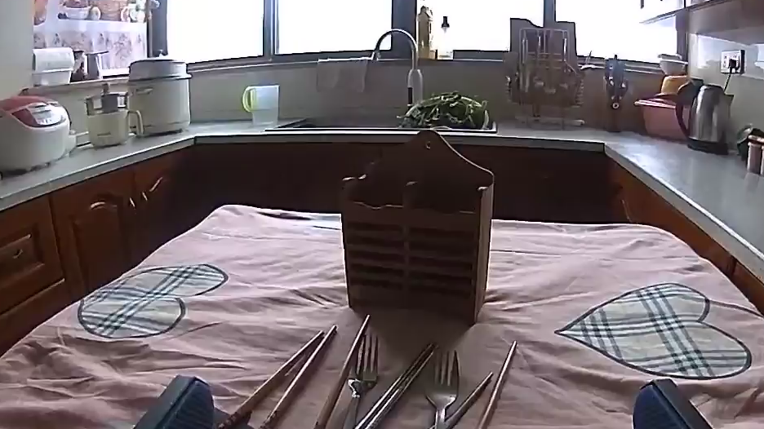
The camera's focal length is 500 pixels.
- Which of the slatted wooden utensil holder and the metal fork @ (362,379) is at the greater distance from the camera?
- The slatted wooden utensil holder
- How wide should I open the fingers to get around the slatted wooden utensil holder? (in inches)
- 5.9 inches
